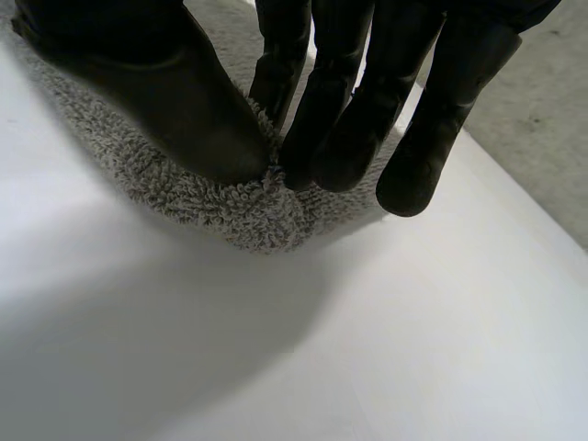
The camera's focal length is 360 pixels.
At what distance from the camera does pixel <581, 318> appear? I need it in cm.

Approx. 39.0 centimetres.

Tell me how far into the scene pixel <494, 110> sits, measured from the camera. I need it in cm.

Approx. 56.7 centimetres.

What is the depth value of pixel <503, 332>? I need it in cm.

Approx. 31.7 centimetres.

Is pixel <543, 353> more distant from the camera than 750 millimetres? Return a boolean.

False

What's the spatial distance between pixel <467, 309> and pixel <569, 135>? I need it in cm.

Approx. 37.5 centimetres.

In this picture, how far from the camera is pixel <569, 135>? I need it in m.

Approx. 0.514 metres.

